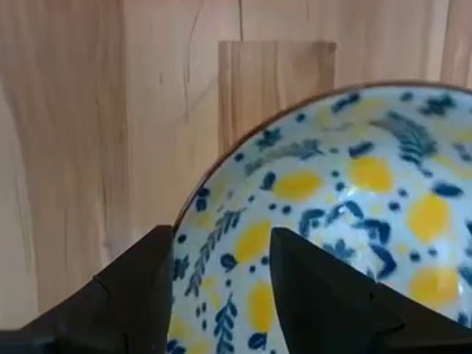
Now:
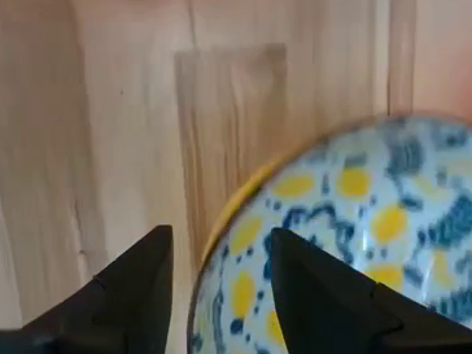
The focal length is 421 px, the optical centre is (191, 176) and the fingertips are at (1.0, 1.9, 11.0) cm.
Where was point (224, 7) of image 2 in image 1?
out of view
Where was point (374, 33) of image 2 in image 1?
[428, 36]
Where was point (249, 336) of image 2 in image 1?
[274, 352]
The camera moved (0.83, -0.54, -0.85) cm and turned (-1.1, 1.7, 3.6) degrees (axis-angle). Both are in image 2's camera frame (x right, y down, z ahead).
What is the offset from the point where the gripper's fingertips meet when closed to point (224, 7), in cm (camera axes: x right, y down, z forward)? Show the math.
In image 1: out of view, so can't triangulate
Depth by eye ≈ 15.1 cm
Right of the camera = (x − centre x) × depth ÷ focal length = (224 − 191) × 15.1 ÷ 421 = 1.2 cm
Down from the camera = (y − centre y) × depth ÷ focal length = (7 − 176) × 15.1 ÷ 421 = -6.1 cm
From the fingertips = (right, down, depth) − fingertips = (1.2, -6.1, 15.1) − (1.0, 1.9, 11.0) = (0.2, -8.0, 4.1) cm
Would the fingertips close on that exact spot? no
